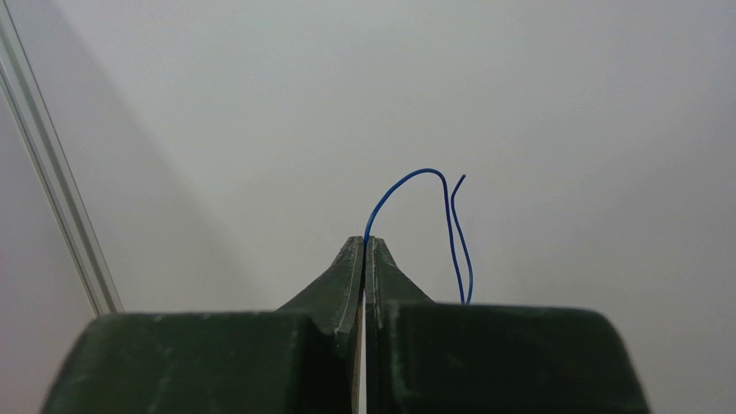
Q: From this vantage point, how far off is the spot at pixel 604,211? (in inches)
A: About 8.6in
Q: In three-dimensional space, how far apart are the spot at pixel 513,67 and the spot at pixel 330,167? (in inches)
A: About 6.1in
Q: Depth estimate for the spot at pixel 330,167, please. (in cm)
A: About 31.0cm
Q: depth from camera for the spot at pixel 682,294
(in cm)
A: About 21.2cm
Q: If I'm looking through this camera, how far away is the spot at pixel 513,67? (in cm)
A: About 22.1cm
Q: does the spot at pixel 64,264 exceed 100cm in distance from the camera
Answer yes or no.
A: No
